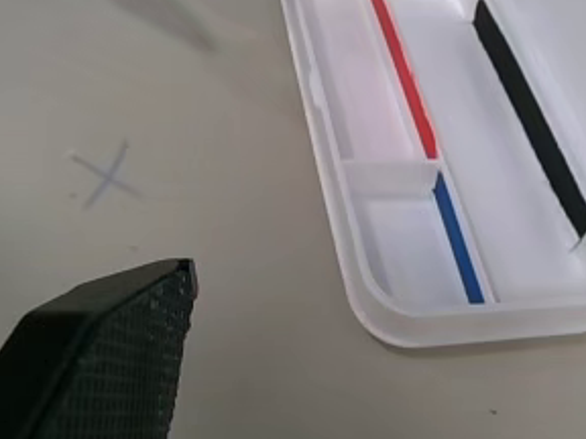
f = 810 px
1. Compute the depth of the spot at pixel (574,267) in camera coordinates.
254 mm.
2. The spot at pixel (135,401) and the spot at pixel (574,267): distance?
201 mm.
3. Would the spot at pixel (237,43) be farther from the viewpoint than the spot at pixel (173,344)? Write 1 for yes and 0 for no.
1
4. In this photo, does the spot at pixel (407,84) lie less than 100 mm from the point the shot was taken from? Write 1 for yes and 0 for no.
0
